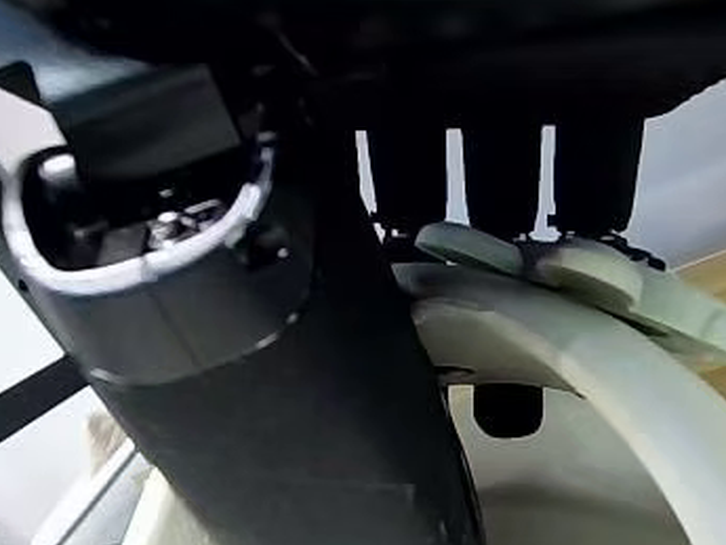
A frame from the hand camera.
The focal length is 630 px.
the surface at (323, 470) distance from lens: 6.6 cm.
farther from lens, the surface at (129, 74) or the surface at (687, 312): The surface at (687, 312).
the surface at (687, 312) ↔ the surface at (163, 388) distance: 7.2 cm.
sensor-to-surface at (314, 436) distance: 6.4 cm.
distance between the surface at (129, 74) and the surface at (323, 470): 4.1 cm.
the surface at (695, 66) z-depth: 5.5 cm.
viewer distance to the surface at (163, 388): 5.8 cm.
the surface at (708, 533) depth value: 5.7 cm.
